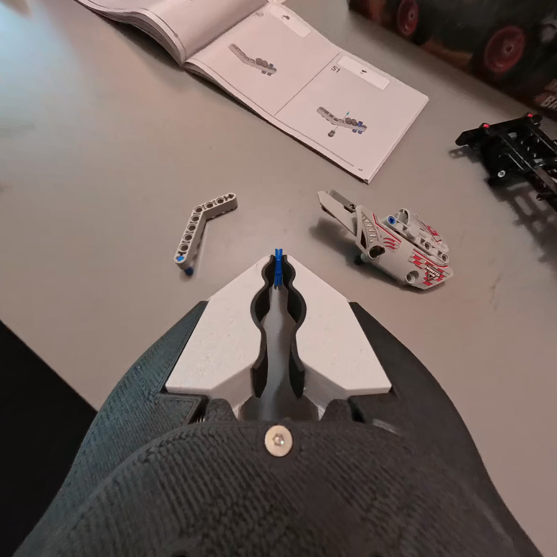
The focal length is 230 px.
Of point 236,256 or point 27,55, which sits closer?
point 236,256

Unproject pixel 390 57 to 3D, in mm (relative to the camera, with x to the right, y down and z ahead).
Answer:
(114, -226, 239)

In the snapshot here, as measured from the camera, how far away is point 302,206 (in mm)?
177

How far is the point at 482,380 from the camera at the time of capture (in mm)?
149

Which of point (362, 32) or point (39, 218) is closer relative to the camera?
point (39, 218)

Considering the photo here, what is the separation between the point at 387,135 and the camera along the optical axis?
205 millimetres

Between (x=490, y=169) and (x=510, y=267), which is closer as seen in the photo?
(x=510, y=267)

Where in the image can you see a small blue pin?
(278, 267)

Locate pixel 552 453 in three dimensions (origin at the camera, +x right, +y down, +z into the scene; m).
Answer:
(0.164, 0.105, 0.140)

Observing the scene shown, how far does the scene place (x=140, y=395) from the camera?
6.2 cm

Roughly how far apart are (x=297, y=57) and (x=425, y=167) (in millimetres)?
159

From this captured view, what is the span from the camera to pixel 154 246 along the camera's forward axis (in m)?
0.16

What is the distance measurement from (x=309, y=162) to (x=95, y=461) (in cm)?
20.4

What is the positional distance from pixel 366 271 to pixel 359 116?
147mm

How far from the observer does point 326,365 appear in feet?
0.23

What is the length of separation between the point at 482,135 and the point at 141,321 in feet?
0.96

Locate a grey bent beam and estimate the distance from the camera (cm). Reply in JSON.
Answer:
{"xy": [201, 227], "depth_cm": 15.7}

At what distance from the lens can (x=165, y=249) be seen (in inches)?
6.18

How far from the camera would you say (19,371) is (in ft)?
0.47
